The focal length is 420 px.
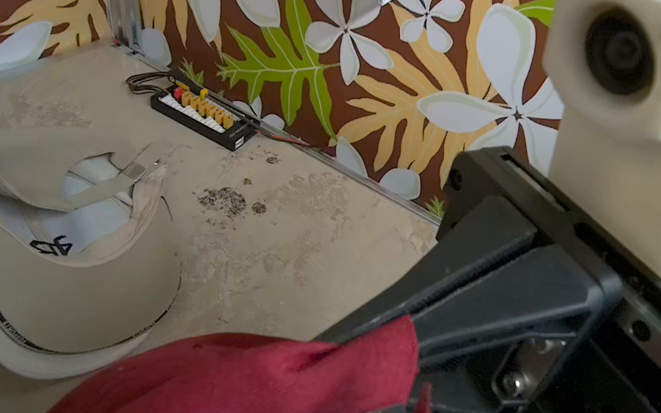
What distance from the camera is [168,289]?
46.8 centimetres

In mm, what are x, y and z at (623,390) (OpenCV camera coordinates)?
(84, 50, 106)

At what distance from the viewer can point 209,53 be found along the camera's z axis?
778mm

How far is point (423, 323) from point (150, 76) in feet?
2.321

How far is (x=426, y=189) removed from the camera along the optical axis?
69.7 centimetres

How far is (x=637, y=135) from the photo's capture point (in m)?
0.079

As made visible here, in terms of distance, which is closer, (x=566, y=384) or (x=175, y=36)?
(x=566, y=384)

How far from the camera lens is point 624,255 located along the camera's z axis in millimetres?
114

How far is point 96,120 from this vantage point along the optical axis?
63.6 cm

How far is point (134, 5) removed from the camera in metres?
0.792

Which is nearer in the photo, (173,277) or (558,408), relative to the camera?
(558,408)

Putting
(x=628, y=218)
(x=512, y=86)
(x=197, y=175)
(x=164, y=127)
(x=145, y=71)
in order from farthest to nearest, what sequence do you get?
(x=145, y=71) → (x=164, y=127) → (x=197, y=175) → (x=512, y=86) → (x=628, y=218)

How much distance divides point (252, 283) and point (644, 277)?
1.450 ft

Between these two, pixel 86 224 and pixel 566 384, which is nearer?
pixel 566 384

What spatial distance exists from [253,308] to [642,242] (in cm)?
42.4

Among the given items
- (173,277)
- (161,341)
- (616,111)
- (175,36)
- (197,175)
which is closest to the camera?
(616,111)

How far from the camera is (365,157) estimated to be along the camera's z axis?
728 mm

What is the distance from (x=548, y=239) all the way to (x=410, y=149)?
0.569 meters

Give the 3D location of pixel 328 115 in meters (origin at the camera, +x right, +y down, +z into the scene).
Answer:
(0.003, -0.143, 0.719)

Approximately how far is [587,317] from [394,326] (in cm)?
5.2

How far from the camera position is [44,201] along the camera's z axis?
1.525 ft

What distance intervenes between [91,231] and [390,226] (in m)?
0.355

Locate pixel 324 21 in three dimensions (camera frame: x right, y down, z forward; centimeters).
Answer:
(-0.2, -25.4, 62.9)
